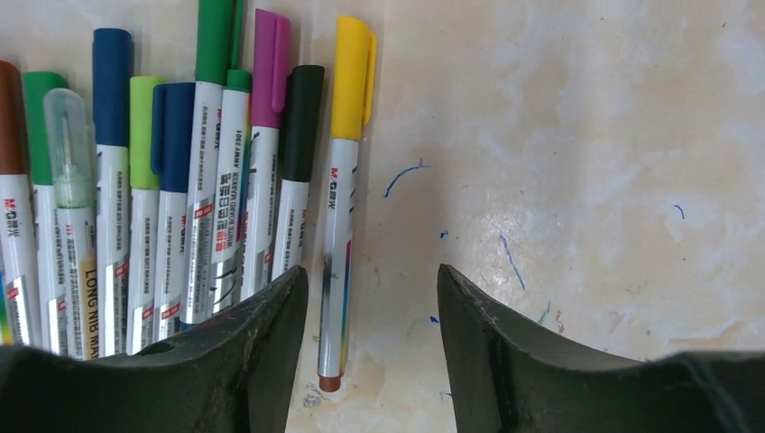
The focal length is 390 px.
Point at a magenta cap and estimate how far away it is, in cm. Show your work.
Pixel: (271, 24)
Endpoints: (254, 68), (288, 69)
Size in the image = √((288 - 254)² + (69 - 68)²) = 34 px
Actual size ≈ 1.2 cm
Distance = focal length × actual size / size in the image = 390 × 1.2 / 34 = 13.8 cm
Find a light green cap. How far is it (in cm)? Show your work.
Pixel: (144, 180)
Endpoints: (146, 188), (147, 76)
Size in the image = √((147 - 146)² + (188 - 76)²) = 112 px
Actual size ≈ 4.2 cm
Distance = focal length × actual size / size in the image = 390 × 4.2 / 112 = 14.6 cm
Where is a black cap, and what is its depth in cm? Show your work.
Pixel: (307, 78)
Endpoints: (293, 181), (308, 65)
Size in the image = √((308 - 293)² + (181 - 65)²) = 117 px
Actual size ≈ 4.2 cm
Distance = focal length × actual size / size in the image = 390 × 4.2 / 117 = 14.0 cm
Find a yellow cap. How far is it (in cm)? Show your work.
Pixel: (354, 54)
Endpoints: (334, 76), (373, 79)
Size in the image = √((373 - 334)² + (79 - 76)²) = 39 px
Actual size ≈ 1.5 cm
Distance = focal length × actual size / size in the image = 390 × 1.5 / 39 = 15.0 cm
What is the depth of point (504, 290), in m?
0.157
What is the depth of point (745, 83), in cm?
14.1
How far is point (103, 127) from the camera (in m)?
0.146
